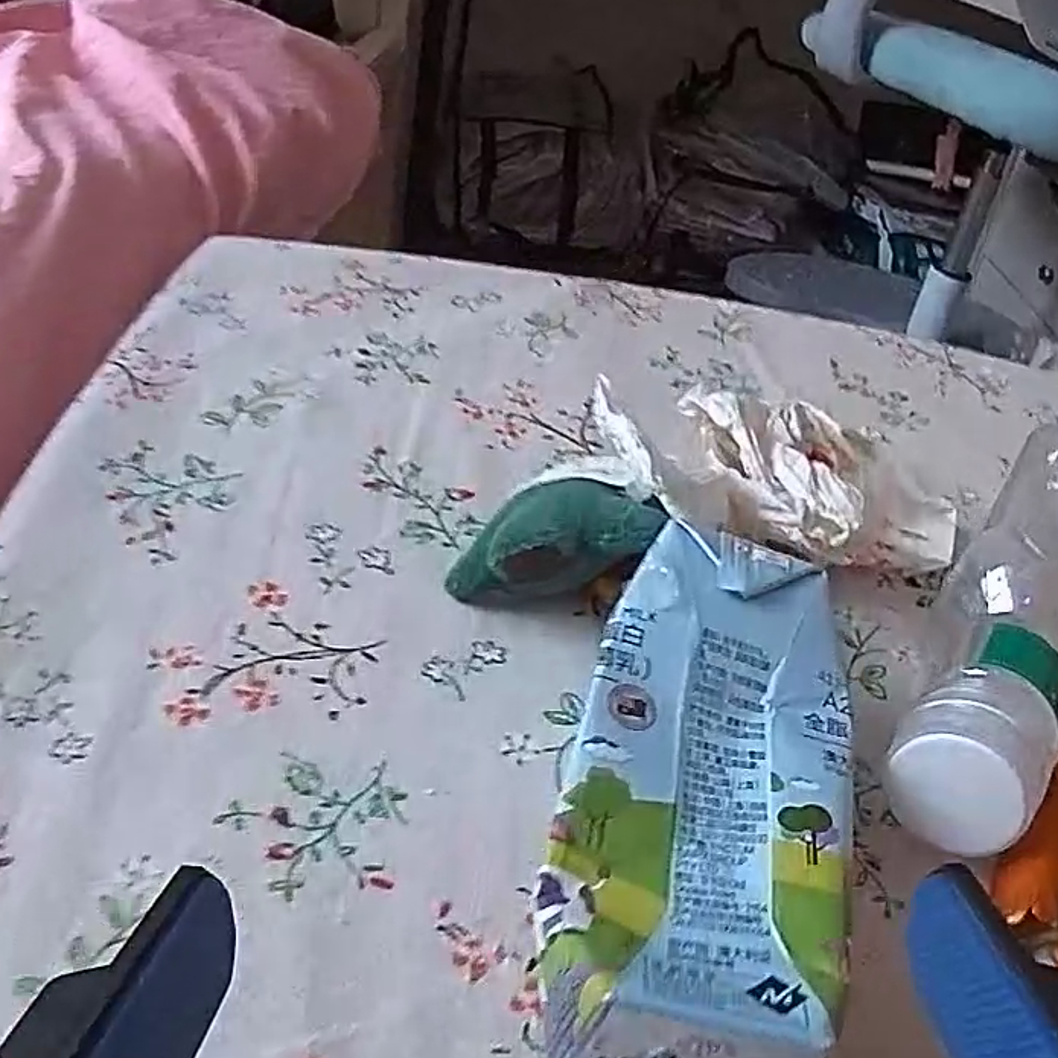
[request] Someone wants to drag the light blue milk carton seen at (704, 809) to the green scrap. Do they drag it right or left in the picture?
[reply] Left.
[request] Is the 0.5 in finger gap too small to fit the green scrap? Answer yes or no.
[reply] Yes.
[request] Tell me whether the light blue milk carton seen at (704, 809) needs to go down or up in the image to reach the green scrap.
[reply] Up.
